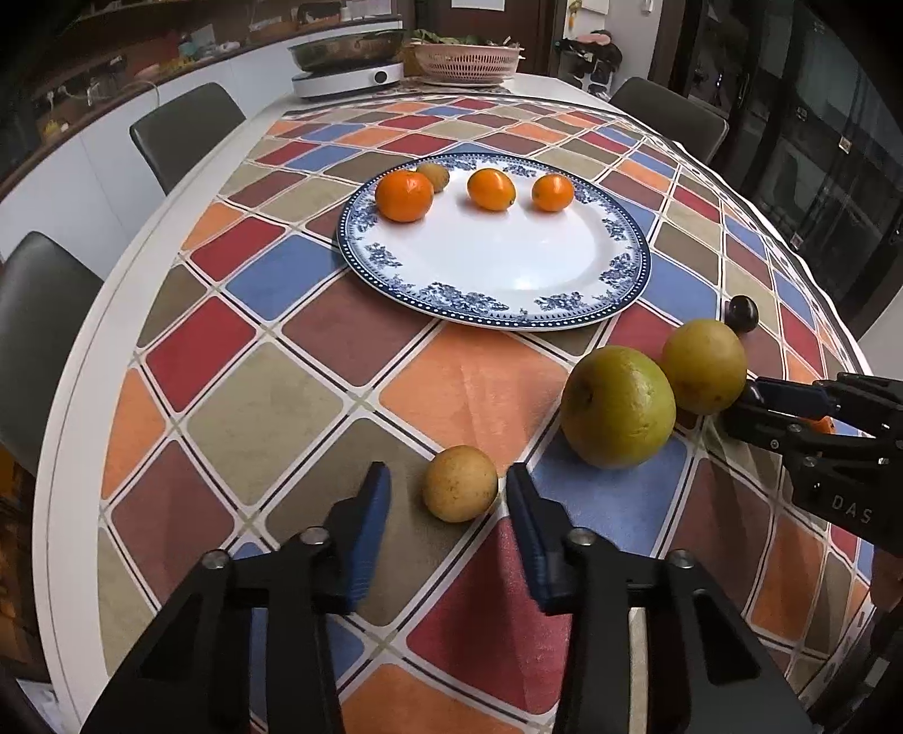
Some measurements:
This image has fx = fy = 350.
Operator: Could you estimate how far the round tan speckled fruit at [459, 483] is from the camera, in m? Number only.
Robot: 0.115
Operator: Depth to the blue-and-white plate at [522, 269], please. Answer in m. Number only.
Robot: 0.199
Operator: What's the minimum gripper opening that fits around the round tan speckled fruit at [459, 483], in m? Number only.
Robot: 0.026
